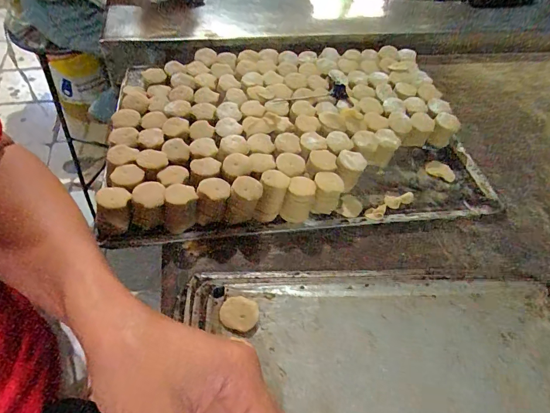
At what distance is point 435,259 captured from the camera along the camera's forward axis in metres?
0.375

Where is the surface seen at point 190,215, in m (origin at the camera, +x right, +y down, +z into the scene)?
(-0.085, 0.009, 0.361)

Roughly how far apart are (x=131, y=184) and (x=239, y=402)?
24.7cm

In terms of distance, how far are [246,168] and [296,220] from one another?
0.253ft

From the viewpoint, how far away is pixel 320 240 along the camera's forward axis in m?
0.382

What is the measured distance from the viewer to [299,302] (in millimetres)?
322

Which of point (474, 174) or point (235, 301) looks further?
point (474, 174)

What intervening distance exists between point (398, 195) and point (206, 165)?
225 mm

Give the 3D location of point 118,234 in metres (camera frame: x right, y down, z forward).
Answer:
(-0.157, 0.028, 0.363)

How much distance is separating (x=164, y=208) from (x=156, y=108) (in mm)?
162

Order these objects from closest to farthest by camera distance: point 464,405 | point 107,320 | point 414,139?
1. point 107,320
2. point 464,405
3. point 414,139

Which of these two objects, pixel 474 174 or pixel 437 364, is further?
pixel 474 174

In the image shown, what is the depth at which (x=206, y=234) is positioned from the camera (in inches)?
14.63

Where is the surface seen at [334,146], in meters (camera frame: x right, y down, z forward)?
(0.069, -0.070, 0.422)

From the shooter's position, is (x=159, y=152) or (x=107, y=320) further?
(x=159, y=152)

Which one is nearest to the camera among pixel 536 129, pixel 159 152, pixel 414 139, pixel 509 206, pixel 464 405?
pixel 464 405

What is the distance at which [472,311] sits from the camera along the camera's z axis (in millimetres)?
330

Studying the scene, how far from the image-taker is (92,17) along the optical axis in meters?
0.734

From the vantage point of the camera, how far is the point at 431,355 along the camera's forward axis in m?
0.304

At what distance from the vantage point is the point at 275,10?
0.666 metres

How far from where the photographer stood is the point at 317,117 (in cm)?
45.0

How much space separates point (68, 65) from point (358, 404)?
146.6cm

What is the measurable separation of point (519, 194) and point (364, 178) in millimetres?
199
